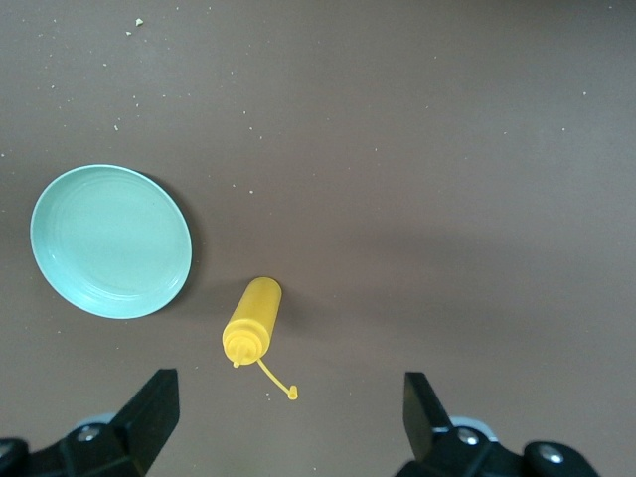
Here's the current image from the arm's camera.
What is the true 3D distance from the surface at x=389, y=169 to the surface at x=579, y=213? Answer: approx 255mm
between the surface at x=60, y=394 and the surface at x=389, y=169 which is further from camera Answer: I think the surface at x=60, y=394.
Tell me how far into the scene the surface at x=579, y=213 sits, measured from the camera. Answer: That's 490mm.
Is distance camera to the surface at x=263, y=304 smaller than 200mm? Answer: Nope.
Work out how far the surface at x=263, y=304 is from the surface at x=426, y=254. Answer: I'd say 220mm.
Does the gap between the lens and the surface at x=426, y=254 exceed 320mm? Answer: Yep.
